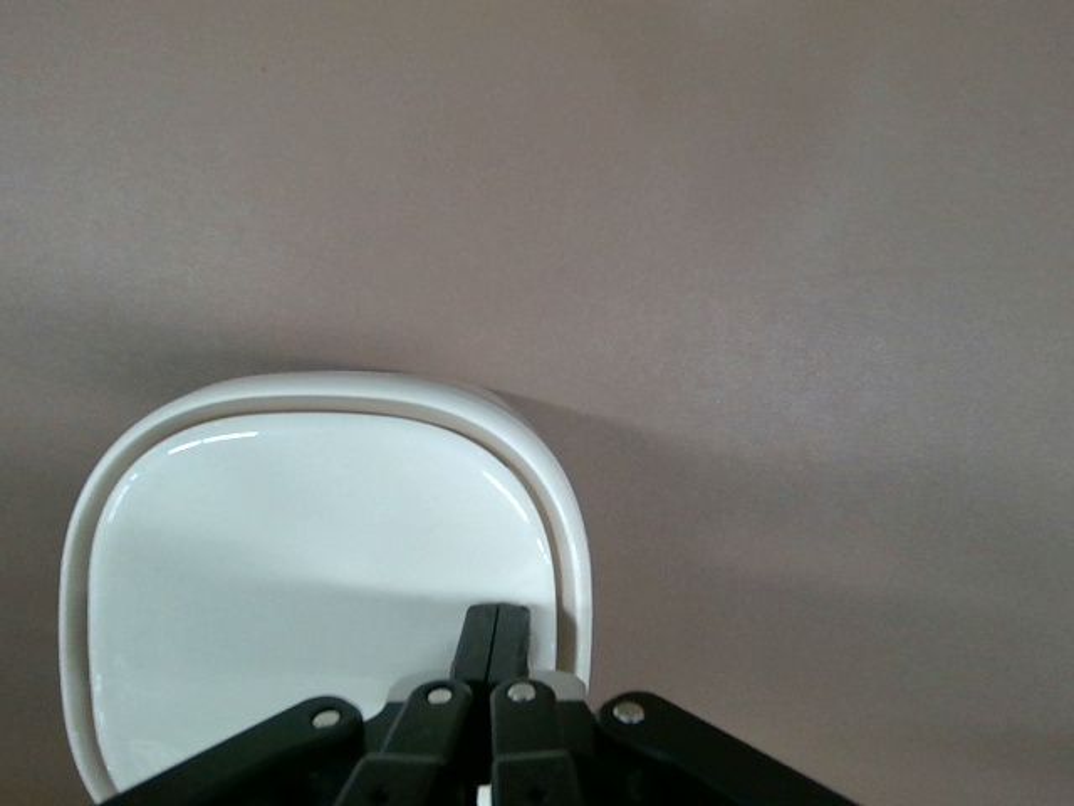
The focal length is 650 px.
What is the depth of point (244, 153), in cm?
27.1
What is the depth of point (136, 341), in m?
0.28
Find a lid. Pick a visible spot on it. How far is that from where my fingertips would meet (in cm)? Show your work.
Where the fingertips would meet: pixel (504, 626), depth ≈ 15.5 cm
Lid: pixel (289, 538), depth ≈ 15.6 cm
Forward = object depth - fingertip depth = 15.6 - 15.5 = 0.1 cm
Right of the fingertips ≈ -5.2 cm
Down from the fingertips ≈ -2.1 cm
Total distance = √(forward² + right² + down²) = √(0.1² + (-5.2)² + (-2.1)²) = 5.6 cm
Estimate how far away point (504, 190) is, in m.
0.28
